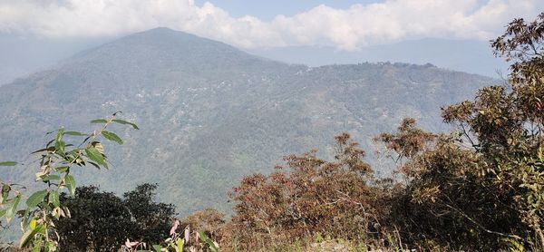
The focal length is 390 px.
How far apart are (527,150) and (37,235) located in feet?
16.5

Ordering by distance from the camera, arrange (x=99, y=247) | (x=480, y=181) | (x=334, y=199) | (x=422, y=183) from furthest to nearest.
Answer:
1. (x=334, y=199)
2. (x=99, y=247)
3. (x=422, y=183)
4. (x=480, y=181)

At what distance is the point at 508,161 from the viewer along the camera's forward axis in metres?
4.64

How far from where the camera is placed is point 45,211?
4.55 feet

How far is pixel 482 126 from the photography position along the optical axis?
5293 millimetres

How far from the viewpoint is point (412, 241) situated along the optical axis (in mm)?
6984

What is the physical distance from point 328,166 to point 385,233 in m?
7.90

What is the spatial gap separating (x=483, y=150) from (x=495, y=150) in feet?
0.65

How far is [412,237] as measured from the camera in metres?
6.75

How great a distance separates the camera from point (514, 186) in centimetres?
451

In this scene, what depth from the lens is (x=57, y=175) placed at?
140cm

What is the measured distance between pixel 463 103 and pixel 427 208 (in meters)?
2.32

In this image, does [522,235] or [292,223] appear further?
[292,223]

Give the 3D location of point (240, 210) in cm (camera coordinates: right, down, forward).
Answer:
(-107, 291, 1343)

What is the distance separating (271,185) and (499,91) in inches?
358

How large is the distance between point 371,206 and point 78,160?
9.37m

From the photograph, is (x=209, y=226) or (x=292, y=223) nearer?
(x=292, y=223)

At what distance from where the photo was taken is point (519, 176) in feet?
14.0

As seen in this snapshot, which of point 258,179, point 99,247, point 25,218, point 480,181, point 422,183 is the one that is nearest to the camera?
point 25,218

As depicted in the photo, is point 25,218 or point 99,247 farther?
point 99,247

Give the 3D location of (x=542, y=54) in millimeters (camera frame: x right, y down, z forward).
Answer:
(3702, -974, 5352)

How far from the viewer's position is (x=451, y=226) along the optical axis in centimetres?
673

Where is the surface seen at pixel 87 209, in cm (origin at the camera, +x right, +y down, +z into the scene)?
(-411, 187, 871)
